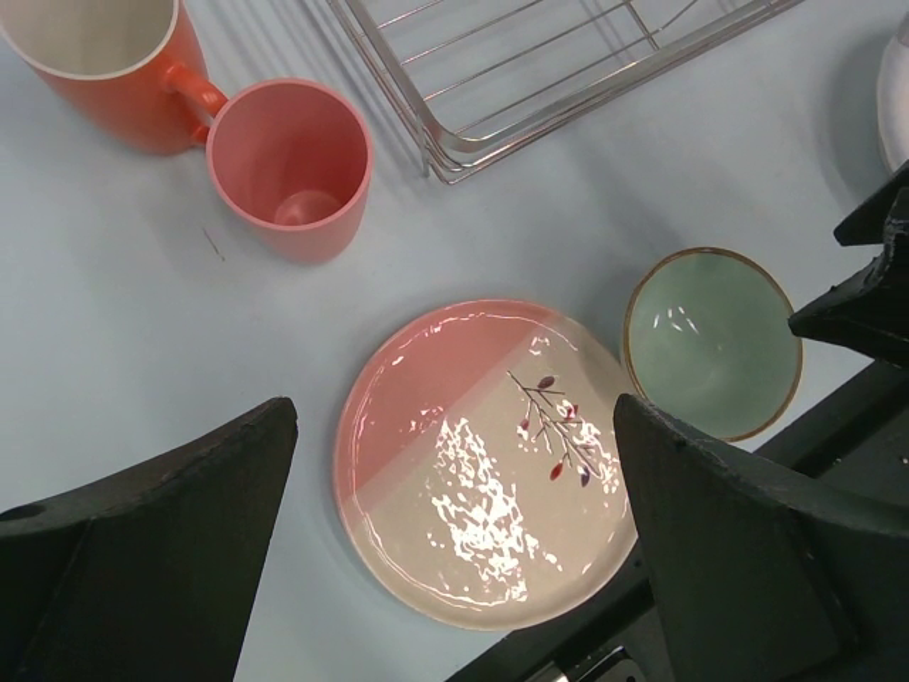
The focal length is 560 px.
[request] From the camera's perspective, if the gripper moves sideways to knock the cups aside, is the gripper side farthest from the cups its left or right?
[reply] right
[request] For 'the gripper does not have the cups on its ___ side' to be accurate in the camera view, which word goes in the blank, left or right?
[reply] right
